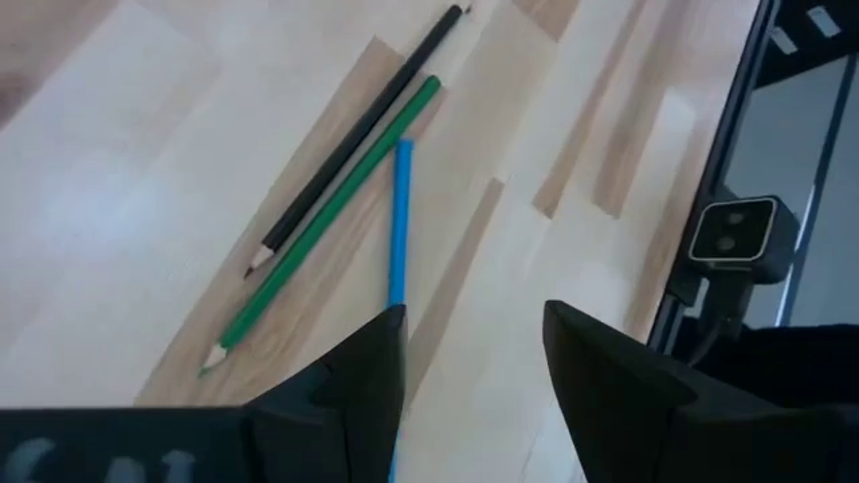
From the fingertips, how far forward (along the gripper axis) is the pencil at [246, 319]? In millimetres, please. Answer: 61 mm in the pointing direction.
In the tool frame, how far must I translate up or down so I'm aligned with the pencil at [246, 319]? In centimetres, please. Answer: Go 3.5 cm down.
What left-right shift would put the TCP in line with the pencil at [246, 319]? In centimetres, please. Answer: Just about 8.8 cm left.
